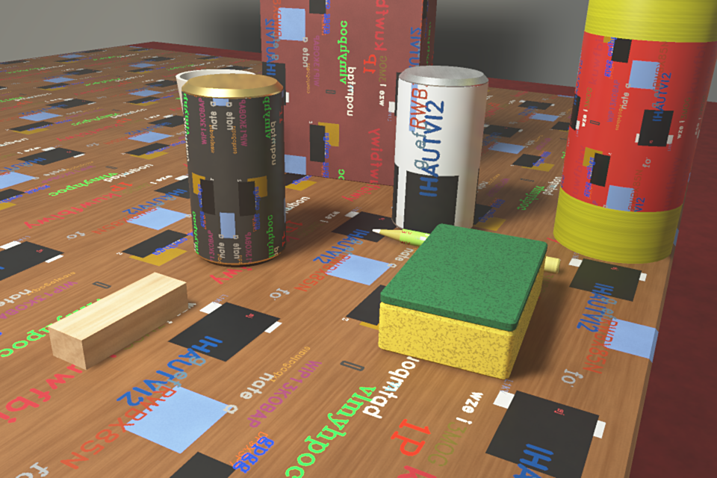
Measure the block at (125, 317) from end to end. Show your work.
True size ≈ 8.0 cm
Edge pixels: (53, 355), (186, 287)
Size in the image = √((186 - 53)² + (355 - 287)²) = 149 px
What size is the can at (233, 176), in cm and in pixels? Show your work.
True size ≈ 13.0 cm
Edge pixels: (232, 73), (235, 266)
Size in the image = √((235 - 232)² + (266 - 73)²) = 193 px
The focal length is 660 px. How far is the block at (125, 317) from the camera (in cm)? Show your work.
Depth = focal length · true size / size in the image = 660 · 8.0 / 149 = 35.4 cm
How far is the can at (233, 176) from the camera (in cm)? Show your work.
Depth = focal length · true size / size in the image = 660 · 13.0 / 193 = 44.5 cm
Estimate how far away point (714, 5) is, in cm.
41.4
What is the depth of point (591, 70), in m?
0.455
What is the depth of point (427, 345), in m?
0.353
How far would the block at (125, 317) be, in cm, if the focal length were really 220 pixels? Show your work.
Depth = focal length · true size / size in the image = 220 · 8.0 / 149 = 11.8 cm
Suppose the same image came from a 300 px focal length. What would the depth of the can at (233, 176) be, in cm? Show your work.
Depth = focal length · true size / size in the image = 300 · 13.0 / 193 = 20.2 cm
